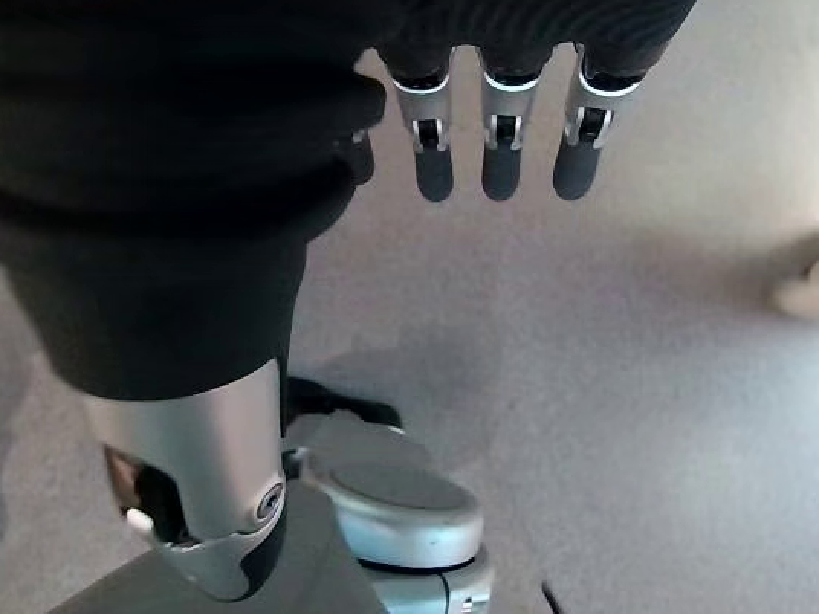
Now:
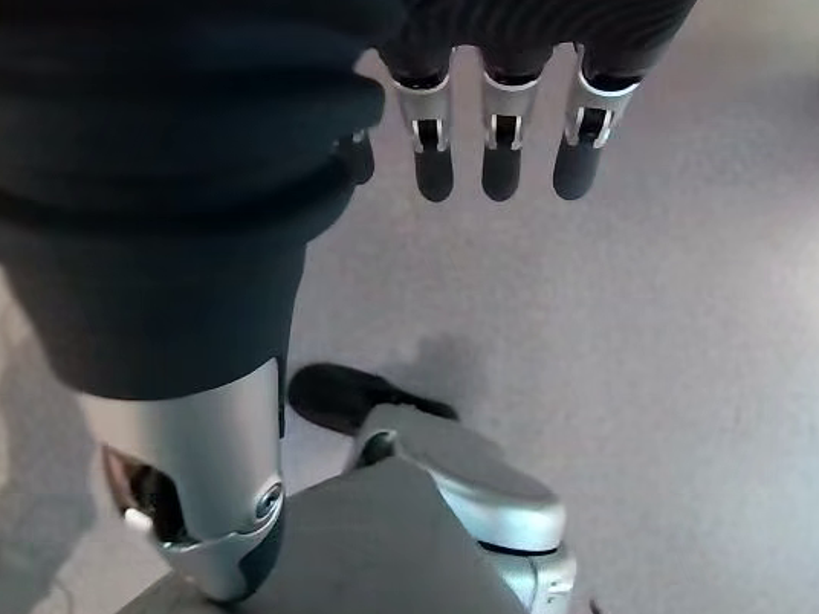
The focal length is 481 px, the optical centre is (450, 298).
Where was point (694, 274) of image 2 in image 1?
[630, 254]
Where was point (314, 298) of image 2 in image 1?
hidden
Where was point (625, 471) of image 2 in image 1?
[570, 453]
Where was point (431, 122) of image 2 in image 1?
on the gripper
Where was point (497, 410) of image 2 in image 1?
[440, 403]
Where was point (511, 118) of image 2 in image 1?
on the gripper
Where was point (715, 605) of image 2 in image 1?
[661, 576]
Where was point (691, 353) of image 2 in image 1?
[629, 333]
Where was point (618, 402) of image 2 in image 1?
[560, 386]
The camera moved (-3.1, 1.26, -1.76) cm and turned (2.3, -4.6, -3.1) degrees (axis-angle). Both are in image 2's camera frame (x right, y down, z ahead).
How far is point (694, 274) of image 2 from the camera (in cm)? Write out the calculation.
Same point in image 1: (630, 254)
Lens distortion: small
With the camera's turn undone = (630, 254) rotated by (-2.3, 4.6, 3.1) degrees = (677, 283)
Parallax in x = 677 - 694 = -17 px
Pixels from centre = 677 - 450 = 227 px
Depth = (focal length × move right - pixels from centre × move ahead) / parallax = (481 × (-3.1) - 227 × (-1.76)) / (-17) = (-1491.1 - (-399.52)) / (-17) = -1091.58 / (-17) = 64.2 cm
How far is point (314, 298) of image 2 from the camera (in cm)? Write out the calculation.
Same point in image 1: hidden, so can't triangulate
Estimated depth ≈ 59.2 cm
